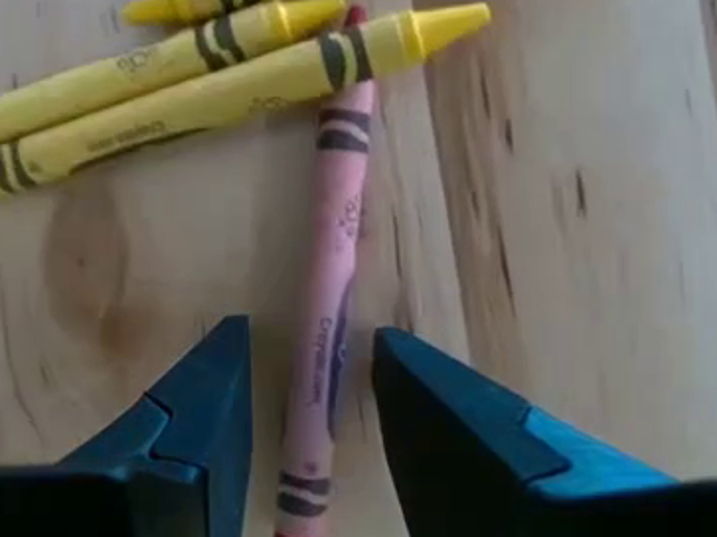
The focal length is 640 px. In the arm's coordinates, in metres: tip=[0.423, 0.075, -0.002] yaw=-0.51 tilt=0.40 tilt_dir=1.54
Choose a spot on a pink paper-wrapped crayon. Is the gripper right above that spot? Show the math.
Pink paper-wrapped crayon: at (328, 318)
Spot straight below the gripper: (330, 348)
Offset right in the image ≈ -0.001 m
Offset up in the image ≈ 0.005 m
Image right, in the arm's axes = (cos(yaw), sin(yaw)) = (cos(-0.51), sin(-0.51)) = (0.873, -0.488)
Image up, in the arm's axes = (-sin(yaw), cos(yaw)) = (0.488, 0.873)
Move = offset right × image right + offset up × image up = -0.001 × (0.873, -0.488) + 0.005 × (0.488, 0.873) = (0.002, 0.005) m
Goal = tip + move = (0.423, 0.075) + (0.002, 0.005) = (0.425, 0.080) m
Length of the move = √(0.002² + 0.005²) = 0.005 m
Lined up (within 0.02 m)? 0.005 < 0.02, so yes
